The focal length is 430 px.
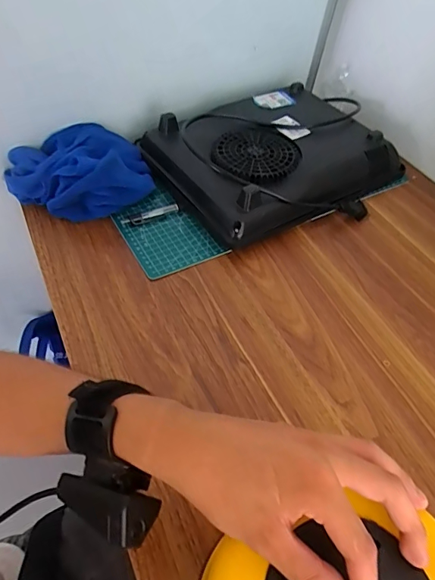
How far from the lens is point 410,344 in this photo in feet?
1.615

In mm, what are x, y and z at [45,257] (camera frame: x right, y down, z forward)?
(-224, -43, 565)

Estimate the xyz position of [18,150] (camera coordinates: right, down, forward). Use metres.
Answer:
(-0.306, -0.215, 0.665)

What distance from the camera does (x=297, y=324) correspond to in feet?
1.655

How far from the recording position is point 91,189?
59.2 centimetres

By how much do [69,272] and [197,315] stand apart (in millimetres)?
178

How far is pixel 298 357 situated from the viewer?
1.559 feet

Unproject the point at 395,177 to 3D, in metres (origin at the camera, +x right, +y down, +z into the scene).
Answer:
(0.284, -0.179, 0.688)

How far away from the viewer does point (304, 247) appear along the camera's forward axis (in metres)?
0.580

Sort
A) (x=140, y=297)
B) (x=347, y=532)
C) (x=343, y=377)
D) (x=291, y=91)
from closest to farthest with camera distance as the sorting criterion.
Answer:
(x=347, y=532) < (x=343, y=377) < (x=140, y=297) < (x=291, y=91)

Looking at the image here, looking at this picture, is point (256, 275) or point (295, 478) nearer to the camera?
point (295, 478)

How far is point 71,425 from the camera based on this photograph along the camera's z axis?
0.275 m

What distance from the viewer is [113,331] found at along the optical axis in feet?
1.615

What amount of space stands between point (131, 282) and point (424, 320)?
35.5cm

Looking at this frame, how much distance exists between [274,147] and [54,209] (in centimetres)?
33.0

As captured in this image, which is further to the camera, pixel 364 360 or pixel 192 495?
pixel 364 360

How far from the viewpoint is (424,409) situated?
1.460 ft

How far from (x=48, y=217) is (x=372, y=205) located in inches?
18.58

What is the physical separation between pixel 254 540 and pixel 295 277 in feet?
1.176

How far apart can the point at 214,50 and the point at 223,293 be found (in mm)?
487

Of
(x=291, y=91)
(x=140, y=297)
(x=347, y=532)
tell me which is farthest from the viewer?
(x=291, y=91)

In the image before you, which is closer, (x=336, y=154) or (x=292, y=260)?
(x=292, y=260)

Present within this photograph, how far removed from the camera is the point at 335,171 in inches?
24.54
